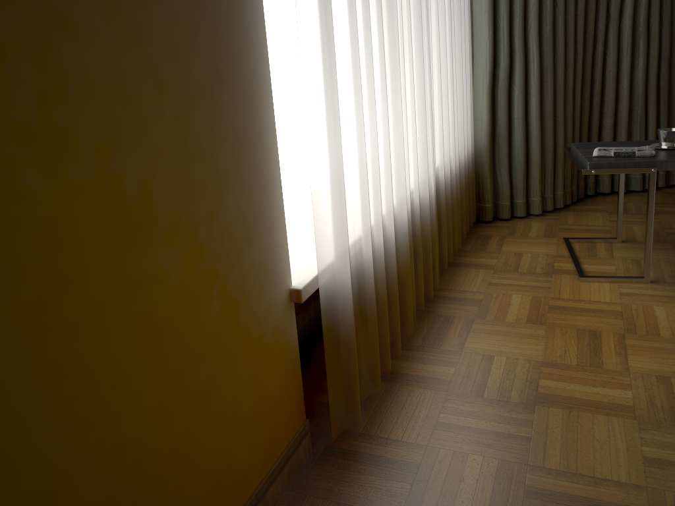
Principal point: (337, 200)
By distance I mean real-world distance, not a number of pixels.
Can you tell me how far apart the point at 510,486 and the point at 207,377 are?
79 cm

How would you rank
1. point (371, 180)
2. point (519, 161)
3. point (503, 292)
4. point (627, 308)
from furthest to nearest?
point (519, 161)
point (503, 292)
point (627, 308)
point (371, 180)

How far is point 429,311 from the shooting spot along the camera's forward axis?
2337 mm

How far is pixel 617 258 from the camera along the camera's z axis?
108 inches

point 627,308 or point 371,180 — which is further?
point 627,308

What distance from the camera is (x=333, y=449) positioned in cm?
157

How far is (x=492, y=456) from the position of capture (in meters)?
1.49

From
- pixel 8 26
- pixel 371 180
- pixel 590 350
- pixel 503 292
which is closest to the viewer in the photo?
pixel 8 26

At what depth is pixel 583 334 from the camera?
6.78ft

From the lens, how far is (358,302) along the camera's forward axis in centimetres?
163

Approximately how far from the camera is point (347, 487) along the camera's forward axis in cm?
143

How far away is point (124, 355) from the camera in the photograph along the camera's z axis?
92 cm

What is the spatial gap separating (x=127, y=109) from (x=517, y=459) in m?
1.25

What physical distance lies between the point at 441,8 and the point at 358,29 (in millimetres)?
1017

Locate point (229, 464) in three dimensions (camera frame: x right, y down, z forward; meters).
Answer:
(-0.22, 0.55, 1.20)

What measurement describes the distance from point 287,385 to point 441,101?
4.88ft

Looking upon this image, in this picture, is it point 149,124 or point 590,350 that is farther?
point 590,350

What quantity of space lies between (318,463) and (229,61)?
1040mm

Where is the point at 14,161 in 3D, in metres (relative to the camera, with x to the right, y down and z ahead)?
(-0.41, -0.05, 0.73)

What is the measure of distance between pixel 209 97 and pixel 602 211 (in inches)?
118

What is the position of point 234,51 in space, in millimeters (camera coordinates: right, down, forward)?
(-210, -305, 1187)

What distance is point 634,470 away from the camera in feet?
4.62

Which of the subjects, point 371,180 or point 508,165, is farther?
point 508,165
